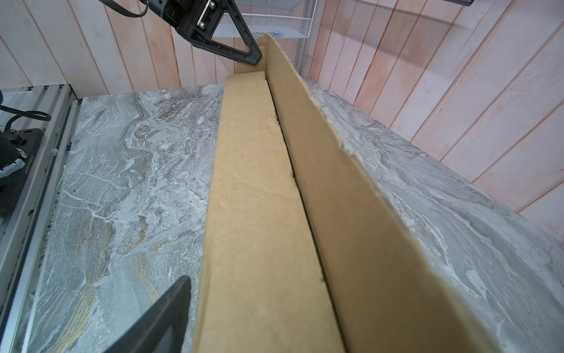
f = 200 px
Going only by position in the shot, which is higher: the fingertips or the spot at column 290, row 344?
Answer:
The fingertips
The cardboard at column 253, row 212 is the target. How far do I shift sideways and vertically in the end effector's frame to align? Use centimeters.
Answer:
Left 0.6 cm, up 2.5 cm
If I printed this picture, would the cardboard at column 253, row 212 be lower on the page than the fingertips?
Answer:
No
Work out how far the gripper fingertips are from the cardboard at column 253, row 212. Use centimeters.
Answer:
About 3.3 cm
